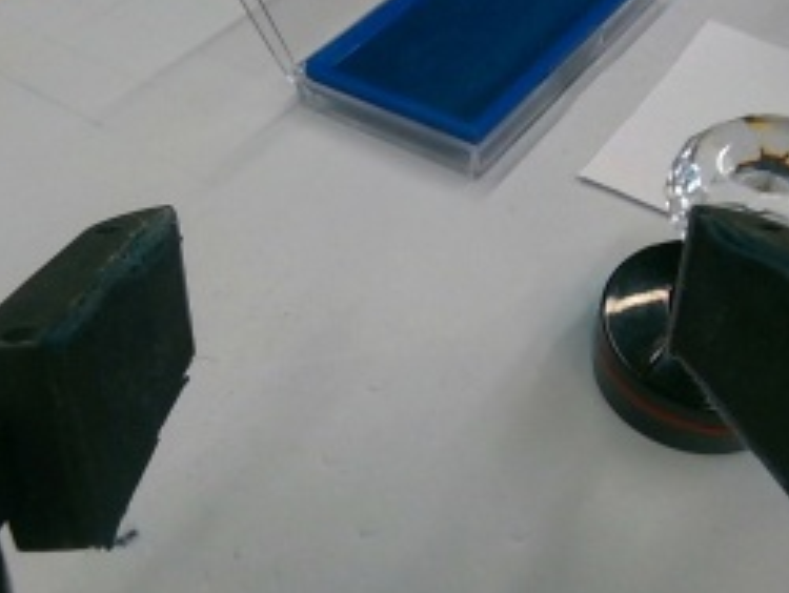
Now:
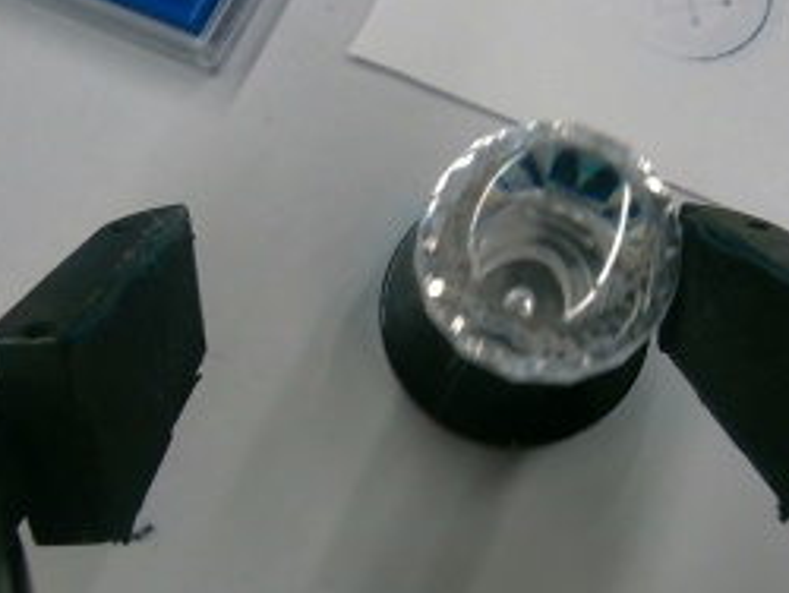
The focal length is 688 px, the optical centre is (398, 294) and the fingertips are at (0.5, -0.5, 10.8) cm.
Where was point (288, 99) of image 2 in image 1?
[528, 199]
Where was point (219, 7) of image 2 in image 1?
[492, 132]
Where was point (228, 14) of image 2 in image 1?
[497, 139]
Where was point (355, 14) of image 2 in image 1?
[583, 155]
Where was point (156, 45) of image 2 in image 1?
[439, 157]
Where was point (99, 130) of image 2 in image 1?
[383, 204]
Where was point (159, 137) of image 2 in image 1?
[428, 211]
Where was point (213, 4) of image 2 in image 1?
[489, 129]
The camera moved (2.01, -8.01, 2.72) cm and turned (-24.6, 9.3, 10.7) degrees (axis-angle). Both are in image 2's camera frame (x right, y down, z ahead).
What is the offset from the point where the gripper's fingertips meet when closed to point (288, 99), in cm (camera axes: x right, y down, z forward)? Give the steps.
In image 1: (528, 199)
Lens distortion: small
Corrected for the turn = (528, 199) rotated by (24.6, -9.3, -10.7) degrees = (373, -155)
Shift in y = -155 - 99 = -254 px
Pixels from centre = -155 - 294 = -449 px
Depth = (focal length · move down - pixels from centre · move ahead) / shift = (688 · (-8.01) - (-449) · 2.72) / (-254) = (-5510.88 - (-1221.28)) / (-254) = -4289.6 / (-254) = 16.9 cm
Right of the camera = (x - centre x) · depth / focal length = (288 - 398) · 16.9 / 688 = -2.7 cm
Down from the camera = (y - centre y) · depth / focal length = (99 - 294) · 16.9 / 688 = -4.8 cm
From the fingertips = (right, down, depth) - fingertips = (-2.7, -4.8, 16.9) - (0.5, -0.5, 10.8) = (-3.2, -4.3, 6.1) cm
Between the fingers? no
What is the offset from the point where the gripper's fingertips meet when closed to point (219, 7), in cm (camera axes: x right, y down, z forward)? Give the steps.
In image 1: (492, 132)
Lens distortion: small
Corrected for the turn = (492, 132) rotated by (24.6, -9.3, -10.7) degrees = (316, -245)
Shift in y = -245 - 7 = -252 px
Pixels from centre = -245 - 294 = -539 px
Depth = (focal length · move down - pixels from centre · move ahead) / shift = (688 · (-8.01) - (-539) · 2.72) / (-252) = (-5510.88 - (-1466.08)) / (-252) = -4044.8 / (-252) = 16.1 cm
Right of the camera = (x - centre x) · depth / focal length = (219 - 398) · 16.1 / 688 = -4.2 cm
Down from the camera = (y - centre y) · depth / focal length = (7 - 294) · 16.1 / 688 = -6.7 cm
From the fingertips = (right, down, depth) - fingertips = (-4.2, -6.7, 16.1) - (0.5, -0.5, 10.8) = (-4.7, -6.2, 5.3) cm
Between the fingers? no
